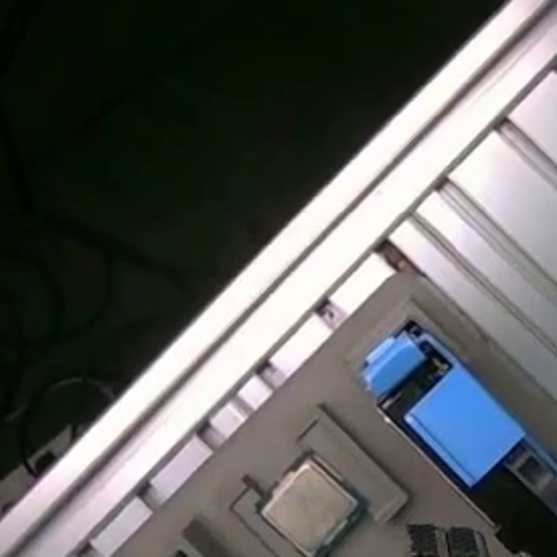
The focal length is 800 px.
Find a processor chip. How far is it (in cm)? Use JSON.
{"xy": [306, 507], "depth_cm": 35.0}
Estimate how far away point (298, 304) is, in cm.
37.4
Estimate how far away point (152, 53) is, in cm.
121.9
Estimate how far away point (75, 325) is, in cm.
120.7
